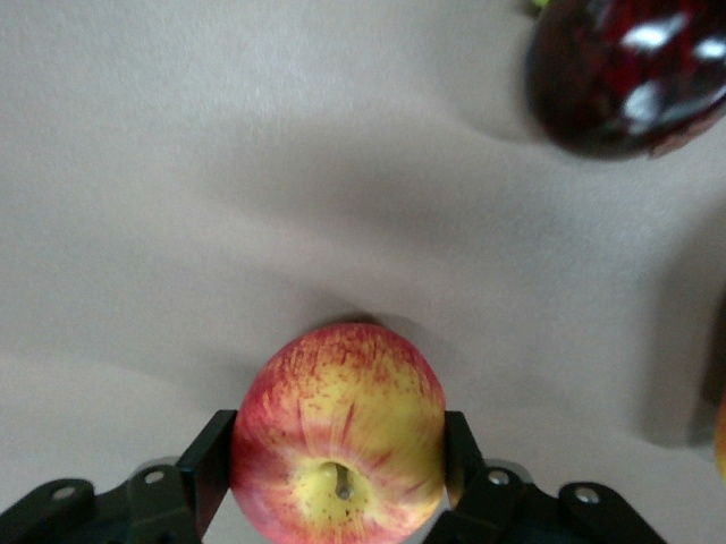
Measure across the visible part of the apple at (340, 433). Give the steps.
Actual size ≈ 6.6 cm
Endpoints: (233, 433), (442, 433)
Apparent size = 442 − 233 = 209 px
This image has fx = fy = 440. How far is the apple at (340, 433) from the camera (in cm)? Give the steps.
Depth = focal length × actual size ÷ apparent size = 440 × 6.6 ÷ 209 = 13.9 cm
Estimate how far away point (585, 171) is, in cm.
16.5
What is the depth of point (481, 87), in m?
0.156
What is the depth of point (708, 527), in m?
0.216
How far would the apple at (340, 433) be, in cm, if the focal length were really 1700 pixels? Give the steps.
Depth = focal length × actual size ÷ apparent size = 1700 × 6.6 ÷ 209 = 53.7 cm
